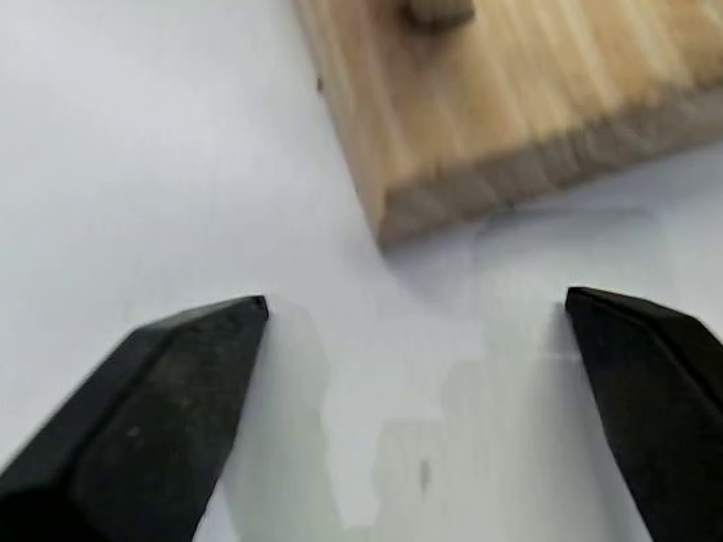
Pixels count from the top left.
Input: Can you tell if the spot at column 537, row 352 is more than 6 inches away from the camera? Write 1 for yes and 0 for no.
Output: 0
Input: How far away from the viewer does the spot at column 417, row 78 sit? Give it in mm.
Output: 82
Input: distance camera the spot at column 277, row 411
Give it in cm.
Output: 9.6
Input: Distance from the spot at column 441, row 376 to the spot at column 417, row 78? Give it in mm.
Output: 65
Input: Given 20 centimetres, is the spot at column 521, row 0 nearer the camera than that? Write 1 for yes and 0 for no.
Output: 1
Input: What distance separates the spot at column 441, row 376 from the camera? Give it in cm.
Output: 9.6
